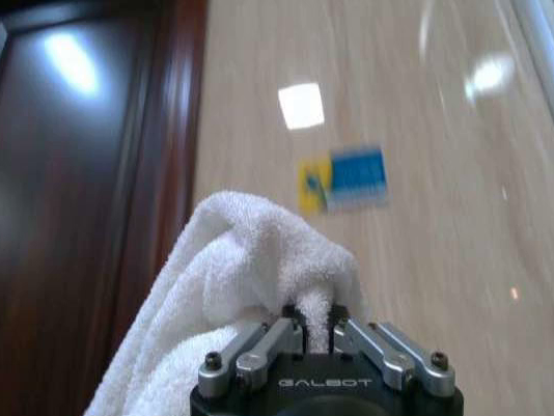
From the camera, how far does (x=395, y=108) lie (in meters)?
0.45

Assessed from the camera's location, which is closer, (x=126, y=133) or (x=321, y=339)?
(x=321, y=339)

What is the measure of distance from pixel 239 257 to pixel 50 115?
0.74m

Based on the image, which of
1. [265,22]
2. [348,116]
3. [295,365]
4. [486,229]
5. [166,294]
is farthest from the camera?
[265,22]

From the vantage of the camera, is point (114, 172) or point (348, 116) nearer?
point (348, 116)

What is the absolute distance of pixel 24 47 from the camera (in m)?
0.87

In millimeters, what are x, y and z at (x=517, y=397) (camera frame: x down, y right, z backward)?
(141, 238, -319)

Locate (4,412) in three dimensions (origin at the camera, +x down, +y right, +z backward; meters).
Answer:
(0.237, -0.419, -0.547)

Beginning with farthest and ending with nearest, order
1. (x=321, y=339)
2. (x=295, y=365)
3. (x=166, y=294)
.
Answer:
(x=166, y=294), (x=321, y=339), (x=295, y=365)

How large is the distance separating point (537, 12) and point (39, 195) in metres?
0.86

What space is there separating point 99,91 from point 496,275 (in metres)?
0.75

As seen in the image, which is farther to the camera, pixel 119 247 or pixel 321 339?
pixel 119 247

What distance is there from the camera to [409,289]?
374 mm

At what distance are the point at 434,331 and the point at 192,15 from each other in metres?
0.54

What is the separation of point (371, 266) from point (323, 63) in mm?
250

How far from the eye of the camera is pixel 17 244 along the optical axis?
0.65 metres

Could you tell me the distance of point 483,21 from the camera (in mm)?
454

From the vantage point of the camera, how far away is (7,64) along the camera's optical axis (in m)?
0.86

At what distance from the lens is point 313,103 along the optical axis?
49.2 cm

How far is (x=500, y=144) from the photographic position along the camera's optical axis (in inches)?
15.54

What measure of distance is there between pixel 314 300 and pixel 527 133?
14.44 inches

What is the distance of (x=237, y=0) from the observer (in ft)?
2.02

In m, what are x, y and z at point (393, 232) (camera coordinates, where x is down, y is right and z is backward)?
(0.022, 0.142, -0.401)
